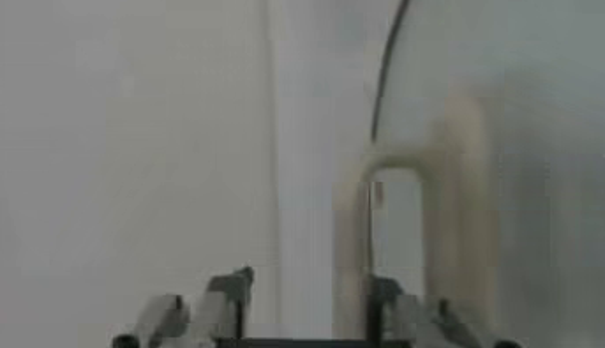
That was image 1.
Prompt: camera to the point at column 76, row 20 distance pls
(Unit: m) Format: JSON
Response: {"estimate_m": 0.562}

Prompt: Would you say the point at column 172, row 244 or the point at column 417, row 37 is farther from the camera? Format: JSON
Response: {"estimate": "point at column 172, row 244"}

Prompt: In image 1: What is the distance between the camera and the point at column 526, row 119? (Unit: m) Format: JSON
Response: {"estimate_m": 0.219}

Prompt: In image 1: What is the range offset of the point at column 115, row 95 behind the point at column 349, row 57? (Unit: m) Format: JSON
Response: {"estimate_m": 0.194}

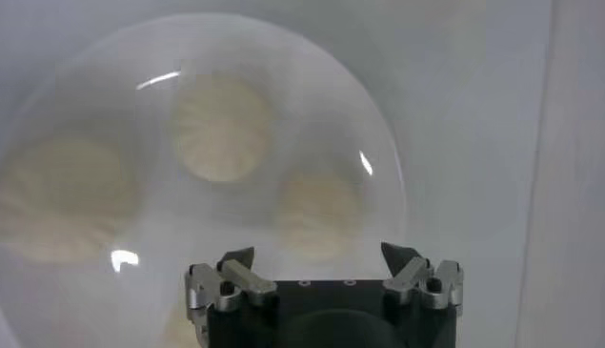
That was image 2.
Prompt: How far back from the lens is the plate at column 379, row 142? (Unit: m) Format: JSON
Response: {"estimate_m": 0.300}

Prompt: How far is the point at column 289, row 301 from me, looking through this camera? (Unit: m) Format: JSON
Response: {"estimate_m": 0.149}

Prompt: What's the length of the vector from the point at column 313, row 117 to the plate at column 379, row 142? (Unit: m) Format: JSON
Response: {"estimate_m": 0.069}

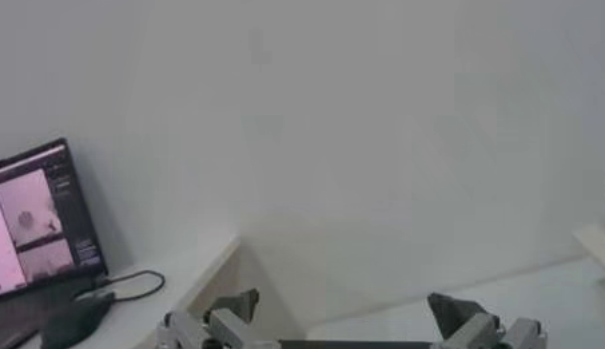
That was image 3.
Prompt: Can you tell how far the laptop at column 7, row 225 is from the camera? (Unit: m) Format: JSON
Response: {"estimate_m": 0.828}

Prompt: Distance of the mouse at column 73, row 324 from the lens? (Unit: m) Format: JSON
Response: {"estimate_m": 0.539}

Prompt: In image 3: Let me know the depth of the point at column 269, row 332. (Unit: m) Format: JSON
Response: {"estimate_m": 0.801}

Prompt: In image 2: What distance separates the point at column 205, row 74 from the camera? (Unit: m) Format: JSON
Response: {"estimate_m": 0.251}

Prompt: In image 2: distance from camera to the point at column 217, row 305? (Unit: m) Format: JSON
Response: {"estimate_m": 0.142}

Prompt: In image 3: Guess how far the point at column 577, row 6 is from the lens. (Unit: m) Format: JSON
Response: {"estimate_m": 0.613}

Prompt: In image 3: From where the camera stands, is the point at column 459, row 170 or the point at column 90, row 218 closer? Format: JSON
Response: {"estimate": "point at column 459, row 170"}

